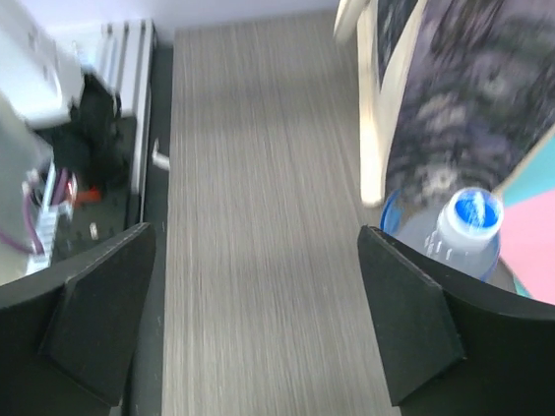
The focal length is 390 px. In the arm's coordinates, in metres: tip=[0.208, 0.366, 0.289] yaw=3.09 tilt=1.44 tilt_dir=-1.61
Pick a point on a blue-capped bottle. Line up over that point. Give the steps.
Blue-capped bottle: at (454, 232)
Where the gripper would land: (276, 353)
Gap right in the image ≈ 0.108 m
Gap up in the image ≈ 0.033 m
Image right, in the arm's axes = (cos(yaw), sin(yaw)) = (cos(3.09), sin(3.09)) = (-0.999, 0.052)
Image up, in the arm's axes = (-sin(yaw), cos(yaw)) = (-0.052, -0.999)
Move = gap right · image right + gap up · image up = 0.108 · (-0.999, 0.052) + 0.033 · (-0.052, -0.999) = (-0.110, -0.027) m
New position = tip + move = (0.208, 0.366) + (-0.110, -0.027) = (0.098, 0.339) m
Length of the move = √((-0.110)² + (-0.027)²) = 0.113 m
Lined up already (within 0.02 m)? 0.113 ≥ 0.02, so no
